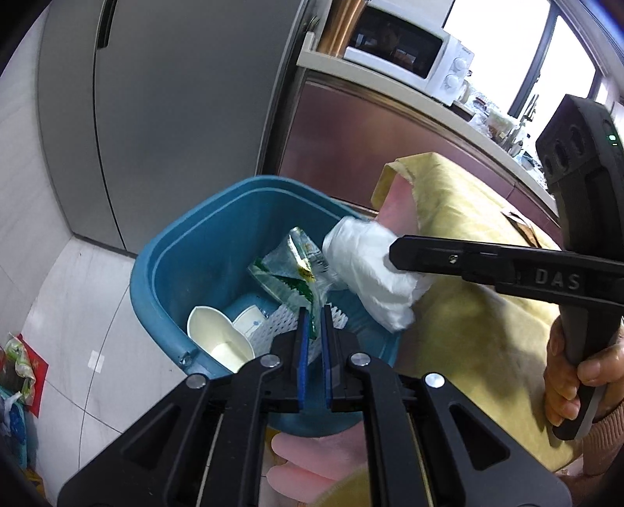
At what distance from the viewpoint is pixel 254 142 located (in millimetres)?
473

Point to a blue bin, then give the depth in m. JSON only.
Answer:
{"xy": [175, 257], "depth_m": 0.170}

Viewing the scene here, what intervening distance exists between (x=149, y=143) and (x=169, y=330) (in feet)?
1.873

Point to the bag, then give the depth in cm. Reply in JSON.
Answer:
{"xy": [371, 273], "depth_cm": 13.9}

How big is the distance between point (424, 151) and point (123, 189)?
34.65 inches

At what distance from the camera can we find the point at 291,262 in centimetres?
13.8

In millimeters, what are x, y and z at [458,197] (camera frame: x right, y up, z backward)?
(167, 63, -237)

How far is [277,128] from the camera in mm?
547

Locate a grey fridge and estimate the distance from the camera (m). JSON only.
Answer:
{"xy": [175, 98], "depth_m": 0.378}

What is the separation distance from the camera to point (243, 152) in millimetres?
488

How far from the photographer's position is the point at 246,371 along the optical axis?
74 mm

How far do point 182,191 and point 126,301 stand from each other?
515 mm

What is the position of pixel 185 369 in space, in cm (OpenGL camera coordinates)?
(-7.0, -6.3, -10.5)

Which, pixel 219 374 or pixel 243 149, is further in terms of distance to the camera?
pixel 243 149

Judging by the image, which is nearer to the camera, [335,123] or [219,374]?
[219,374]

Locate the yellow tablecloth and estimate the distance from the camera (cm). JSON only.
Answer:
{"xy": [476, 312], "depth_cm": 12.4}

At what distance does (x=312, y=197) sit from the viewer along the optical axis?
0.809 ft

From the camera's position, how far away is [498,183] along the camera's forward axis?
573mm

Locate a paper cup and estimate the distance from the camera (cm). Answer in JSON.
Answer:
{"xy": [218, 339], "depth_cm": 21.9}

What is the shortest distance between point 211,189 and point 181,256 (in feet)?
1.455

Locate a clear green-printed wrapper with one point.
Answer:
[292, 269]

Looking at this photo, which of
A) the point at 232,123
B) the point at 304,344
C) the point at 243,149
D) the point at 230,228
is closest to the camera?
the point at 304,344

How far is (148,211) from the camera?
24.17 inches
